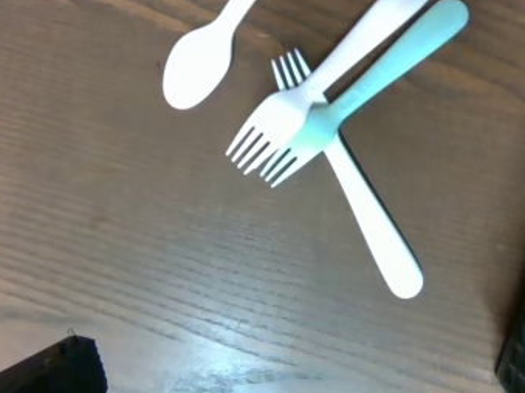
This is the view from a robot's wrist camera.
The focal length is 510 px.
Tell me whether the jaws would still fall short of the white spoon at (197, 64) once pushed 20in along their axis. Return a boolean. false
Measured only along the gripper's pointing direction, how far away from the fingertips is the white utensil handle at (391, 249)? 7.3in
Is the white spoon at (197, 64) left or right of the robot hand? left
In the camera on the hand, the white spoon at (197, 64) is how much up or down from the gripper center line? 0.3in up
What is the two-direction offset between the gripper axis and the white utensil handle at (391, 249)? 1.5in to the right, 3.8in down
